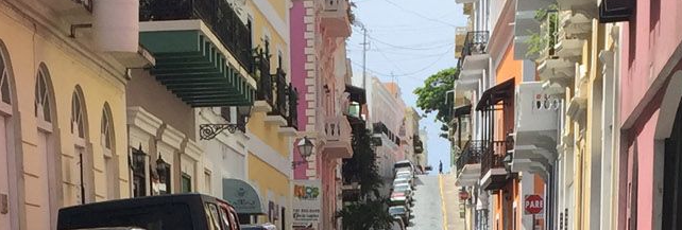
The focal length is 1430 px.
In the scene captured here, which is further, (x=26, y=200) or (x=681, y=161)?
(x=26, y=200)

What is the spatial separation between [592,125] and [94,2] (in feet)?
27.3

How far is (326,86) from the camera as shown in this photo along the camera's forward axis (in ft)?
181

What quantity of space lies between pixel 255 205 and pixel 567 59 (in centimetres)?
925

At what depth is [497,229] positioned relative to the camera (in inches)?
2440

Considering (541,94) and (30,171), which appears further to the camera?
(541,94)

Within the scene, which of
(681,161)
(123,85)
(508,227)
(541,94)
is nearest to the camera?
(681,161)

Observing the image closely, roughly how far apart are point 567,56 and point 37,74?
34.4 ft

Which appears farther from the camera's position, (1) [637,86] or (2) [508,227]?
(2) [508,227]

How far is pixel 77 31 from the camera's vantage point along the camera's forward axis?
19.8 m

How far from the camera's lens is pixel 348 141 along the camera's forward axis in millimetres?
61628

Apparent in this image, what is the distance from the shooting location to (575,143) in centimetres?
2794

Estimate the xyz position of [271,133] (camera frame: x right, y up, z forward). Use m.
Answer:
(-2.05, -0.53, 41.94)

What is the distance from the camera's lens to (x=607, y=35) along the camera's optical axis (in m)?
19.7

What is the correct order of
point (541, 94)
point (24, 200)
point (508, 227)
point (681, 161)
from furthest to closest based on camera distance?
point (508, 227), point (541, 94), point (24, 200), point (681, 161)

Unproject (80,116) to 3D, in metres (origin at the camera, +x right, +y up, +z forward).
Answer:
(-3.79, -0.01, 20.62)

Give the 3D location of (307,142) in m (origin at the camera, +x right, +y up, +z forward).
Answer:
(-1.12, -0.92, 47.75)

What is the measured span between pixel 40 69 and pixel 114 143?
3775 mm

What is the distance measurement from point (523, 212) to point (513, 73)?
8.79 m

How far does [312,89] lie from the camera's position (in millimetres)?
49898

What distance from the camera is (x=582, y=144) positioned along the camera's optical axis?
1009 inches

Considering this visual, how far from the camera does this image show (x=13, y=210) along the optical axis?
17.2 meters

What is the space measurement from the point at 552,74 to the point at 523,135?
724 centimetres
